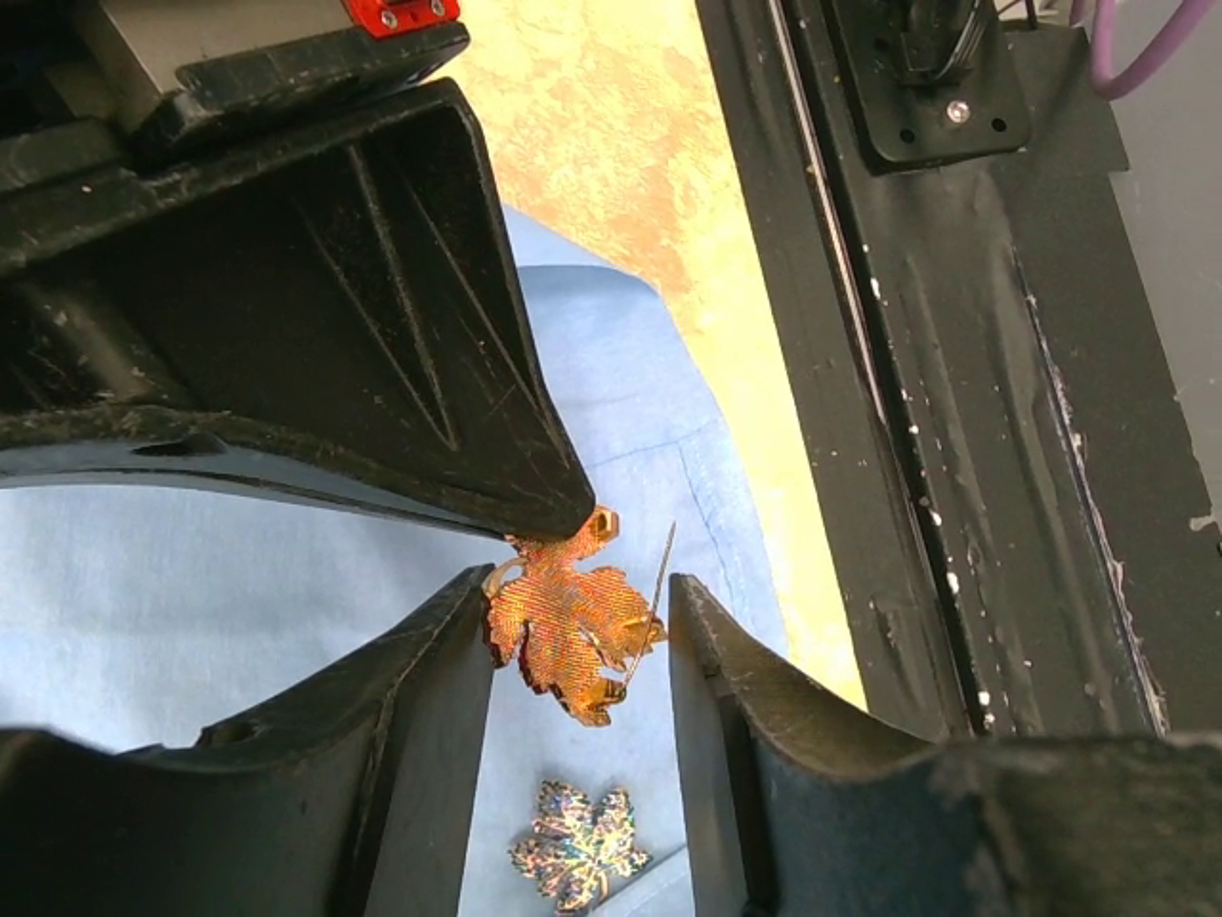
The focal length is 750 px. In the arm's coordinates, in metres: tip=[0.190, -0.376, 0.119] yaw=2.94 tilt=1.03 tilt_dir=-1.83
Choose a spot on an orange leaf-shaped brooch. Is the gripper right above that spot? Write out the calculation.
Orange leaf-shaped brooch: at (569, 625)
Going straight down, the gripper lands at: (582, 587)
Offset right in the image ≈ -0.003 m
Offset up in the image ≈ -0.007 m
Image right, in the arm's axes = (cos(yaw), sin(yaw)) = (cos(2.94), sin(2.94)) = (-0.980, 0.200)
Image up, in the arm's axes = (-sin(yaw), cos(yaw)) = (-0.200, -0.980)
Move = offset right · image right + offset up · image up = -0.003 · (-0.980, 0.200) + (-0.007) · (-0.200, -0.980) = (0.004, 0.006) m
Goal = tip + move = (0.190, -0.376) + (0.004, 0.006) = (0.194, -0.370) m
Length of the move = √(0.004² + 0.006²) = 0.007 m
Lined up (within 0.02 m)? 0.007 < 0.02, so yes
